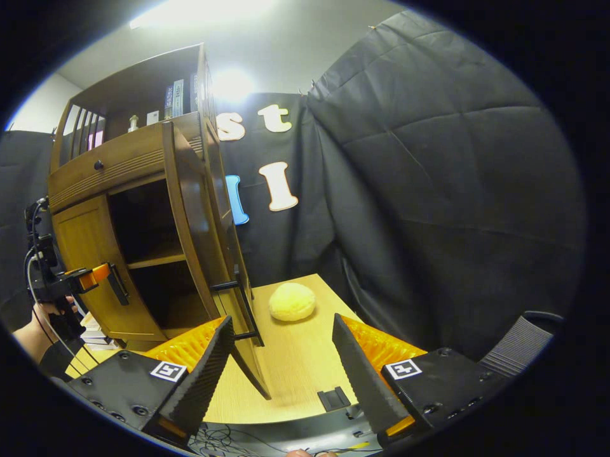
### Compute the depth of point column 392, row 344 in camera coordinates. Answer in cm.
9.0 cm.

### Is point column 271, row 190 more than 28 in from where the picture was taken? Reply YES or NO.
YES.

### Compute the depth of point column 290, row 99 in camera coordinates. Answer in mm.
1166 mm.

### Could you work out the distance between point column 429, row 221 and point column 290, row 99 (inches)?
49.6 in.

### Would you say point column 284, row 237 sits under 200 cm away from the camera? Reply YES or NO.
YES.

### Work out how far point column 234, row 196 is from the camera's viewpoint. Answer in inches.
38.6 in.

